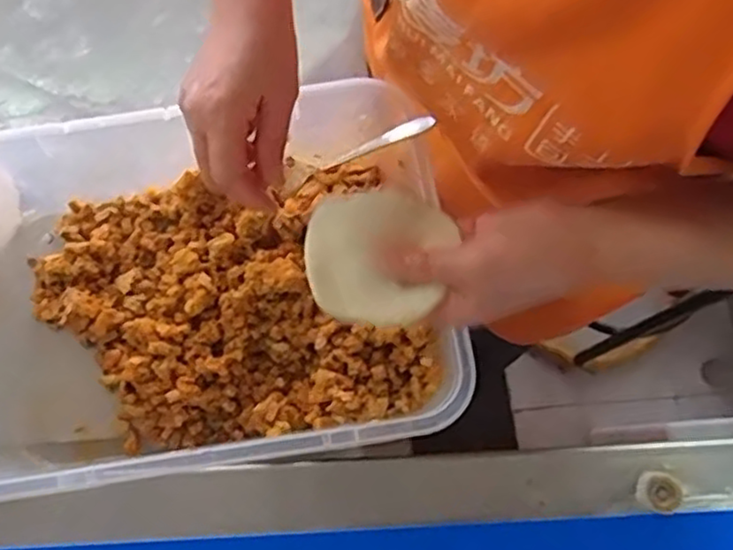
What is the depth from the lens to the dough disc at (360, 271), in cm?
43.5
